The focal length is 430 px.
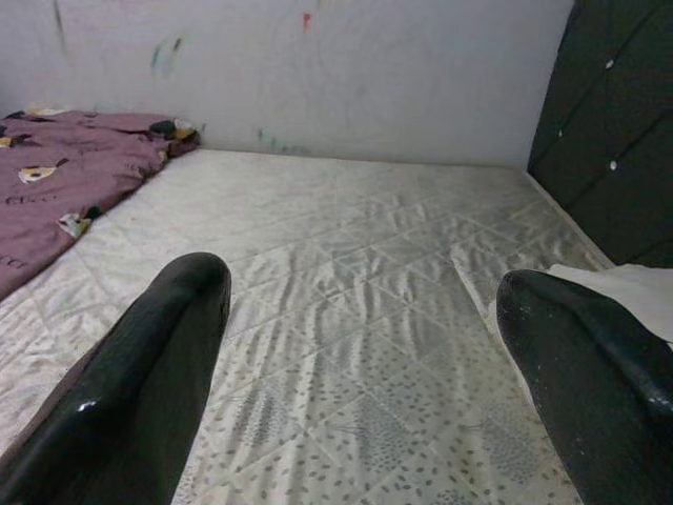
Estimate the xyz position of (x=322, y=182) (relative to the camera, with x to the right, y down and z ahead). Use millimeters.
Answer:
(-50, -187, 1178)

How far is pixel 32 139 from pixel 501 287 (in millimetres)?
1493

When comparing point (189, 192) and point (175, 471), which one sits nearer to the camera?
point (175, 471)

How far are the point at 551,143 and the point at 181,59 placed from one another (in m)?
1.094

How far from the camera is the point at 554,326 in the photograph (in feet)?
0.264

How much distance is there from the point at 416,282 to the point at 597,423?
0.729m

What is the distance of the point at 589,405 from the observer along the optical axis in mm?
70

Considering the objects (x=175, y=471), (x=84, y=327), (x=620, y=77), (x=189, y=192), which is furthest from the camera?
(x=189, y=192)

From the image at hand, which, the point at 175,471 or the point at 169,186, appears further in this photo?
the point at 169,186

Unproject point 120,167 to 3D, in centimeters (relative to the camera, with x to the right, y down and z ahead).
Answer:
(-57.2, -21.4, 110.5)

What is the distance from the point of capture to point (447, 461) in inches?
19.12

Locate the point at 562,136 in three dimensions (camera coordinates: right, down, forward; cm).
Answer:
(57.7, -29.7, 111.0)

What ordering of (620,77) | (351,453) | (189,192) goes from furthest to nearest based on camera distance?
1. (189,192)
2. (620,77)
3. (351,453)

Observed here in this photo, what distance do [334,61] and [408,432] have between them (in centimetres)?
106.4

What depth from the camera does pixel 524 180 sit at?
123.6cm

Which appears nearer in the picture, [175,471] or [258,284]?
[175,471]

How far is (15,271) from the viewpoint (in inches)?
28.93

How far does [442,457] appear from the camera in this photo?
490 mm

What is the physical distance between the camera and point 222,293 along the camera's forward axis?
97 mm

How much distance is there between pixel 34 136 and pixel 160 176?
1.390 feet

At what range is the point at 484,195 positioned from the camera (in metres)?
1.144

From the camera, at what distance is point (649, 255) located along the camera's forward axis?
773 mm

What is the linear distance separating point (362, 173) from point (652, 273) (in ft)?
2.634
